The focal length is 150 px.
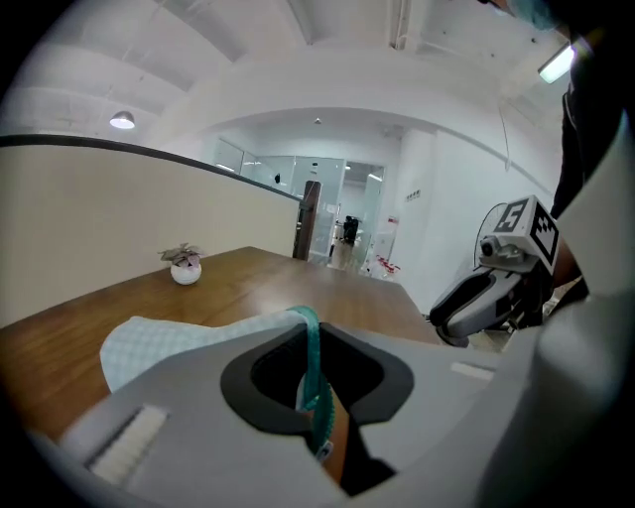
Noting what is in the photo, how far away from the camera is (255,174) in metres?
3.683

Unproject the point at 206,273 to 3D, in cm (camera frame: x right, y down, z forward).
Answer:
(-25.6, 5.1, 31.2)

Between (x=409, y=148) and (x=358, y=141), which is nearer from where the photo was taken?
(x=409, y=148)

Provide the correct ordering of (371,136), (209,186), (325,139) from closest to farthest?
(209,186) → (371,136) → (325,139)

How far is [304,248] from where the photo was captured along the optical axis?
1.687 m

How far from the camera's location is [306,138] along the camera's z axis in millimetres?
3024

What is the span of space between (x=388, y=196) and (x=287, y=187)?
2.353 meters

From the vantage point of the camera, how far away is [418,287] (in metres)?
1.347

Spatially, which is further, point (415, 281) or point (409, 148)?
point (409, 148)

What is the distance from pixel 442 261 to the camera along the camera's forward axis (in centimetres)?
108.2

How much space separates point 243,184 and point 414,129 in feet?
6.623

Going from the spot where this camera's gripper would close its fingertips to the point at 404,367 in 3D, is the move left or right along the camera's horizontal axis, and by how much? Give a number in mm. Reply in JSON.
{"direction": "right", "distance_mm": 31}

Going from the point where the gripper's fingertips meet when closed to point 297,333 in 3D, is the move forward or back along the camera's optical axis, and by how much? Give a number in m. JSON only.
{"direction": "back", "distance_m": 0.023}

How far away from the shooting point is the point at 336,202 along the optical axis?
3325 mm

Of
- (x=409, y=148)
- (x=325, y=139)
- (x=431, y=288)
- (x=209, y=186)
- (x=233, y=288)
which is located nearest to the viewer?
(x=233, y=288)

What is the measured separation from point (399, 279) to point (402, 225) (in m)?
0.872

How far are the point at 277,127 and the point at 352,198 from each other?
2581mm

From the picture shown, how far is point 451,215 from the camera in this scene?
1.022 meters

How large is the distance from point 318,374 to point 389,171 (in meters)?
3.512

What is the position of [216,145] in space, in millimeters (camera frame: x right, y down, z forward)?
(-2102, -2306, 2489)

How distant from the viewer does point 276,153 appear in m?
3.353

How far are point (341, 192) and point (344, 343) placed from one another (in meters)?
3.738

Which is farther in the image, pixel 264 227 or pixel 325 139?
pixel 325 139

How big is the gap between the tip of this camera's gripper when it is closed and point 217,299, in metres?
0.224

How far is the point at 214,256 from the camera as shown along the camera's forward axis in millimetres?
420

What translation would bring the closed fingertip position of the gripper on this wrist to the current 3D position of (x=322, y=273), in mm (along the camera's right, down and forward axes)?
(19, 14, 355)

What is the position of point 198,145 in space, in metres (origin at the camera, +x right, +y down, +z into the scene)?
(-2.278, -2.112, 2.144)
